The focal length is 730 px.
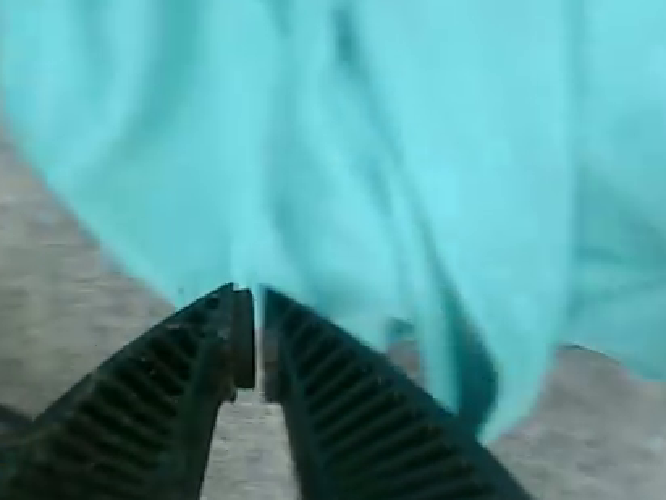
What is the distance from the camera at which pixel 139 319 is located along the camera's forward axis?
196 mm

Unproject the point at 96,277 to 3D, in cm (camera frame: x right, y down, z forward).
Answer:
(-6.2, 0.7, 18.9)

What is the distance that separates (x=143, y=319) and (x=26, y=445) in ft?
0.350

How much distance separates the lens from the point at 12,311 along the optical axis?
19.5 centimetres

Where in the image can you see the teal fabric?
(353, 41)

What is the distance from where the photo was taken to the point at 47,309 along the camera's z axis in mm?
194

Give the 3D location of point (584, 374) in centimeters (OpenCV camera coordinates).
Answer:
(6.6, 3.3, 20.1)

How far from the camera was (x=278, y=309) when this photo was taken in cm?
12.8

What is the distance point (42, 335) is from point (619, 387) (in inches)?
6.14

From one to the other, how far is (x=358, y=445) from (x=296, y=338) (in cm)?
2.7

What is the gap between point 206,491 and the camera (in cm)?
22.7

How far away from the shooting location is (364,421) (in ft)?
0.324

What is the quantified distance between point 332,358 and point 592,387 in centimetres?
11.6

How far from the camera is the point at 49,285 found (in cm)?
19.1

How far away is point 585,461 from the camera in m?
0.217
